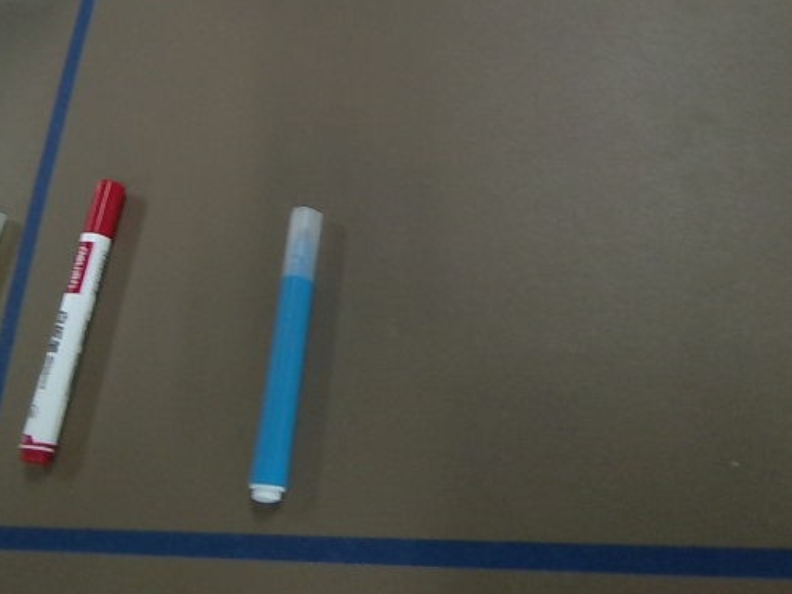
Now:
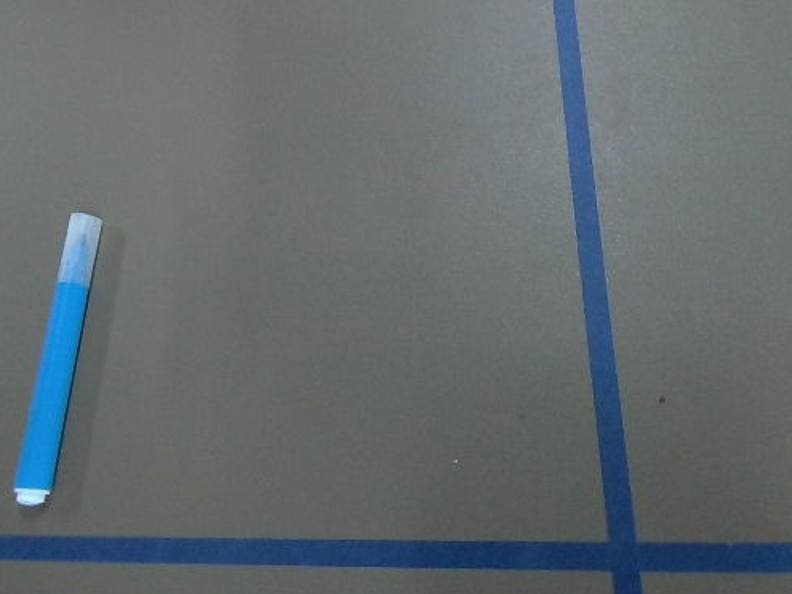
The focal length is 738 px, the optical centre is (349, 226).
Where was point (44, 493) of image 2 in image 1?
[280, 491]
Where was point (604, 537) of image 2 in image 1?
out of view
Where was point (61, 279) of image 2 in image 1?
[287, 273]
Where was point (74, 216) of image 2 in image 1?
[296, 210]
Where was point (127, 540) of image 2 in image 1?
[371, 541]
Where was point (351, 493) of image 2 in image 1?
[618, 498]
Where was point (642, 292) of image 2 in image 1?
out of view
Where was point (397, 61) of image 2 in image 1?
[621, 56]
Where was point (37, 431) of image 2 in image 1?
[272, 425]
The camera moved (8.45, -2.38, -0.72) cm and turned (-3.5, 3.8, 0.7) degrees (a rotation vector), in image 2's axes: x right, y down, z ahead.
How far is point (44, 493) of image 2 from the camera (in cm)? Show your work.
Match in image 1: (280, 491)
Lens distortion: small
With the camera's turn undone = (280, 491) rotated by (3.5, -3.8, -0.7) degrees = (235, 444)
Disparity in x = 235 − 44 = 191 px
Pixels from centre = 235 − 349 = -114 px
Depth = (focal length × move right − pixels from centre × move ahead) ÷ disparity = (738 × 8.45 − (-114) × (-0.72)) ÷ 191 = (6236.1 − 82.08) ÷ 191 = 6154.02 ÷ 191 = 32.2 cm
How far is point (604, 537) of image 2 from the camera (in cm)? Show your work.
Match in image 1: out of view, so can't triangulate
Estimated depth ≈ 27.9 cm
